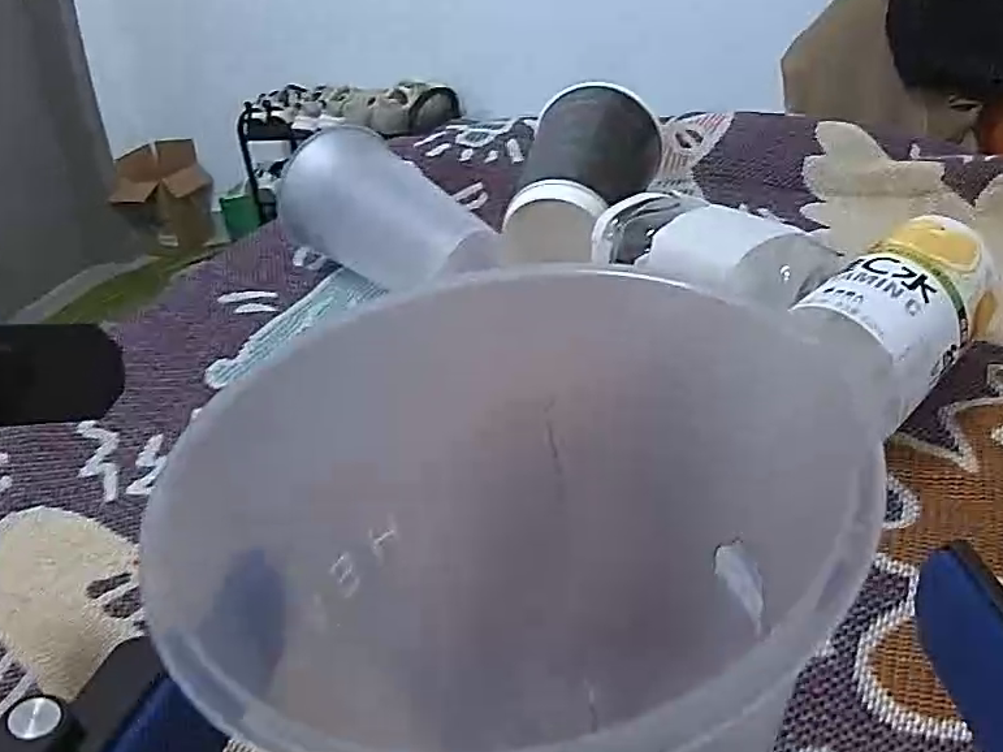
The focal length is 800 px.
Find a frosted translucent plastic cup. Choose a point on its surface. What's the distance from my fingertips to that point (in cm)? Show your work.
Where the fingertips would meet: pixel (603, 541), depth ≈ 12.9 cm
Frosted translucent plastic cup: pixel (354, 201), depth ≈ 43.7 cm
Forward = object depth - fingertip depth = 43.7 - 12.9 = 30.8 cm
Right of the fingertips ≈ -13.9 cm
Down from the fingertips ≈ -10.5 cm
Straight-line distance = √(forward² + right² + down²) = √(30.8² + (-13.9)² + (-10.5)²) = 35.4 cm
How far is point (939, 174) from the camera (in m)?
0.487
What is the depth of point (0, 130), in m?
2.027
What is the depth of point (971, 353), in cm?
34.9
